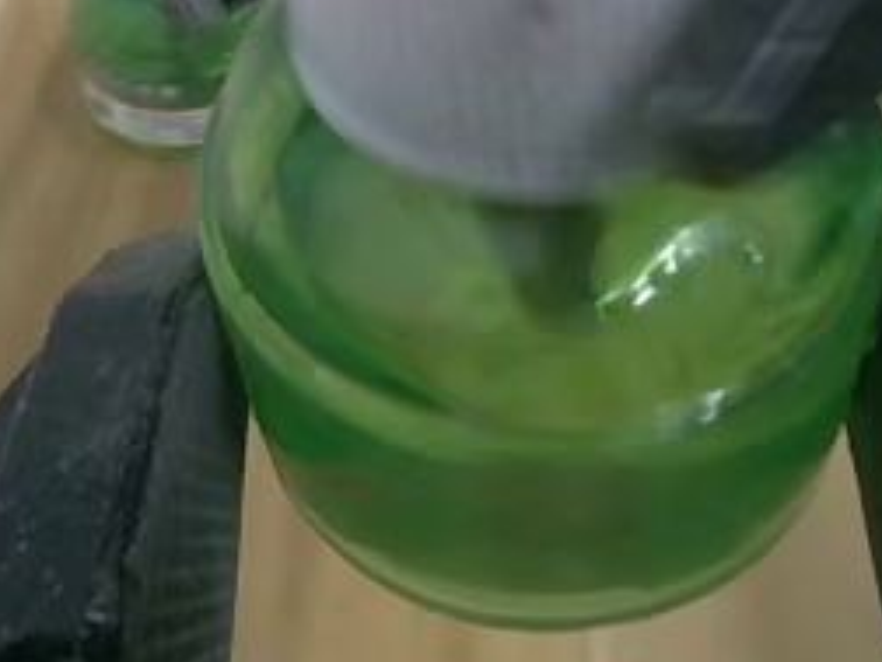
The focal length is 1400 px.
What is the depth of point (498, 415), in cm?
7.5
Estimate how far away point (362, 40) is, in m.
0.064
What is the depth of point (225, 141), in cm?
8.3
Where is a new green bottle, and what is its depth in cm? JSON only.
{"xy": [540, 341], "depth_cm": 7.3}
